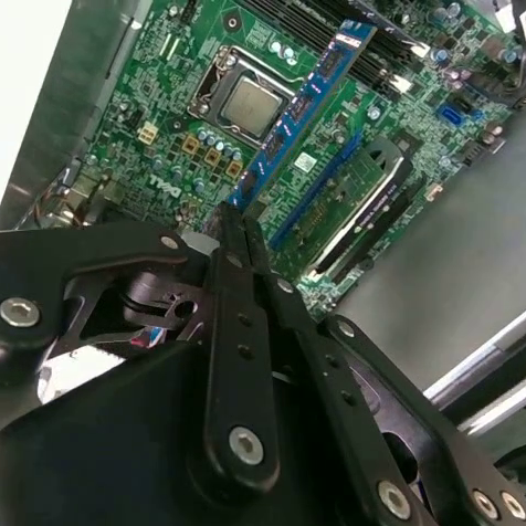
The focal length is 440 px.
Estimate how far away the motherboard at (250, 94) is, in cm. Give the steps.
Physical size ≈ 24.5 cm
Endpoints: (136, 42), (446, 185)
Size in pixels = √((446 - 136)² + (185 - 42)²) = 341 px
Distance = focal length · physical size / size in pixels = 440 · 24.5 / 341 = 31.6 cm
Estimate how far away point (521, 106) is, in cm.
28.8
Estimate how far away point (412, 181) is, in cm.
32.4
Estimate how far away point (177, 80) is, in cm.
29.7
